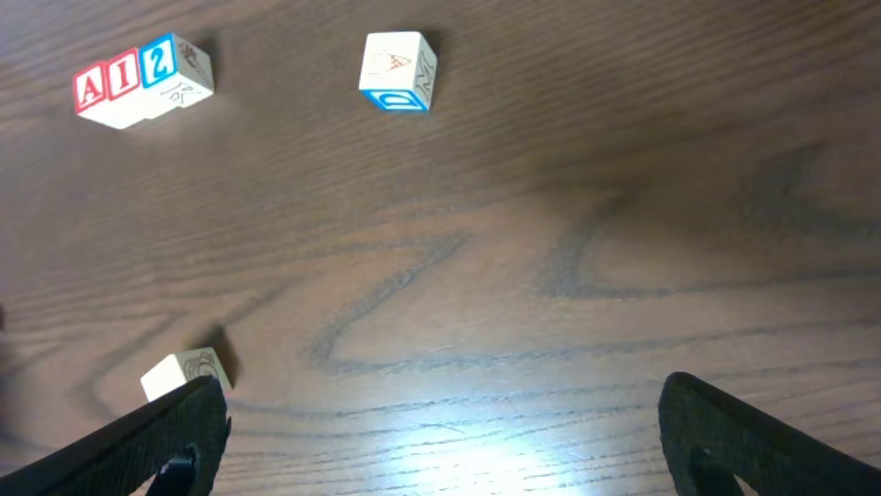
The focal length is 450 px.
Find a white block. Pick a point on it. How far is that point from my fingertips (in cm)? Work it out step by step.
Where the fingertips would meet: pixel (435, 410), depth ≈ 9.5 cm
White block: pixel (399, 68), depth ≈ 22.2 cm
Ahead = object depth - fingertip depth = 22.2 - 9.5 = 12.7 cm
Right of the fingertips ≈ -1.8 cm
Down from the fingertips ≈ -12.3 cm
Distance = sqrt(ahead^2 + right^2 + down^2) = sqrt(12.7^2 + (-1.8)^2 + (-12.3)^2) = 17.8 cm
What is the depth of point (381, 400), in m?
0.24
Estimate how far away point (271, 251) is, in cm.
27.1
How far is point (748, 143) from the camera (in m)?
0.20
